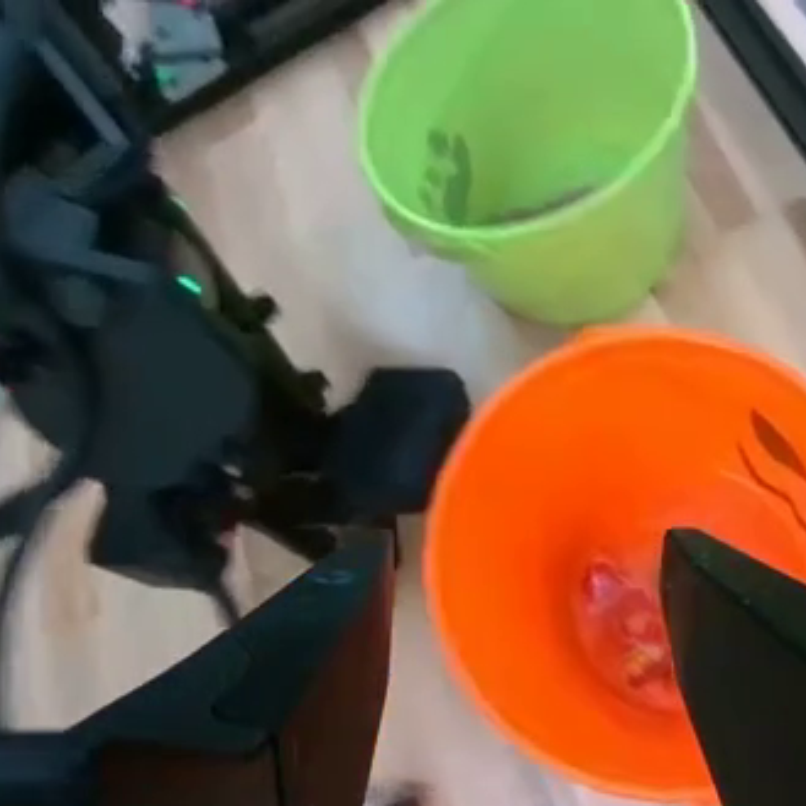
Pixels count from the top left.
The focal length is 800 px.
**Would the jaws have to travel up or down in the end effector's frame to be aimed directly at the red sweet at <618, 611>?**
Down.

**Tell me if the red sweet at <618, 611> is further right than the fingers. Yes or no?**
Yes.

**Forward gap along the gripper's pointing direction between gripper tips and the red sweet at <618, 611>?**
8.0 inches.

